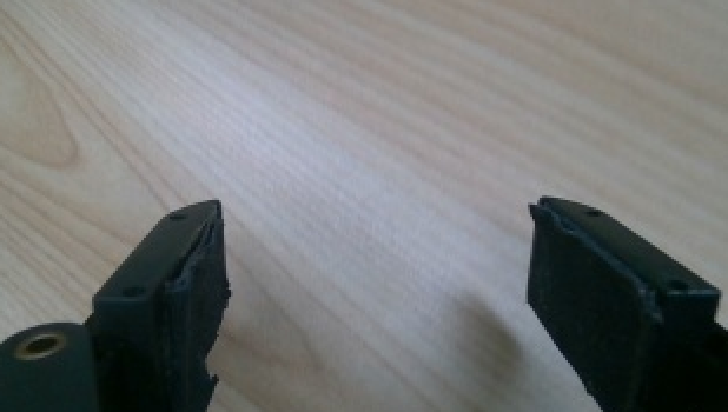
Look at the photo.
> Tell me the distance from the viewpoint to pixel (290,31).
158mm
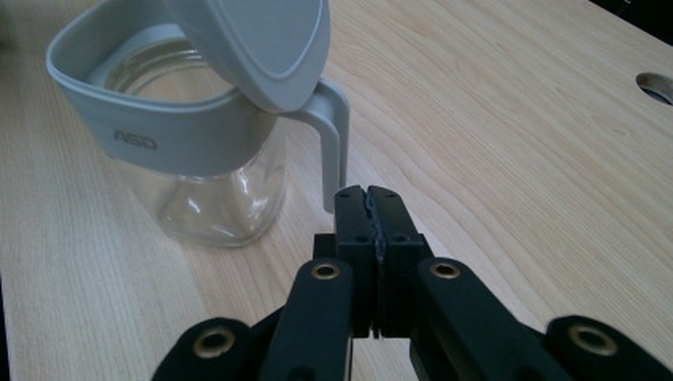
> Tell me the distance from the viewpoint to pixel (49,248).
188mm
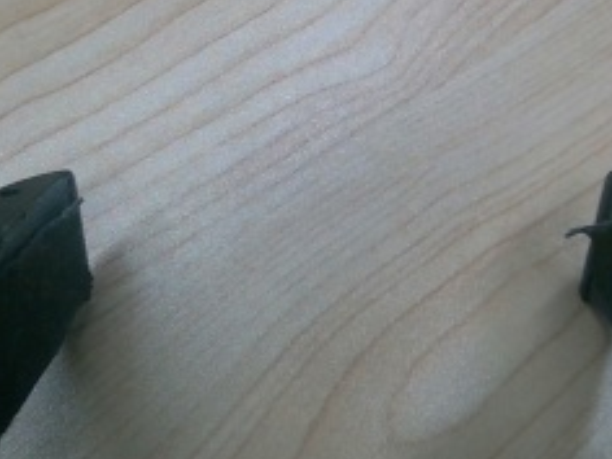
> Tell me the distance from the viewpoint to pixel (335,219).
105mm
